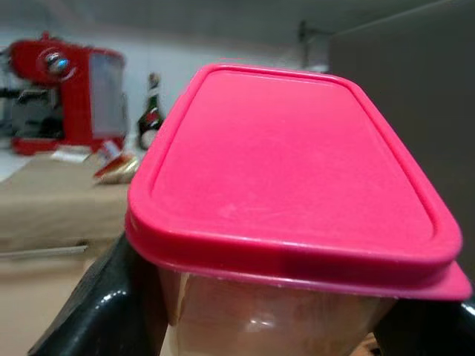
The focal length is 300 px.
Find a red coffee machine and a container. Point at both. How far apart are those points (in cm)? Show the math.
Red coffee machine: pixel (83, 76), depth ≈ 77.4 cm
Container: pixel (284, 214), depth ≈ 5.6 cm
Gap in the image plane ≈ 49.7 cm
Depth gap = 77.4 - 5.6 = 71.8 cm
Total distance = √(gap in the image plane² + depth gap²) = √(49.7² + 71.8²) = 87.3 cm
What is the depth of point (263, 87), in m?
0.095
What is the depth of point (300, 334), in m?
0.070
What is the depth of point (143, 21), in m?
0.943
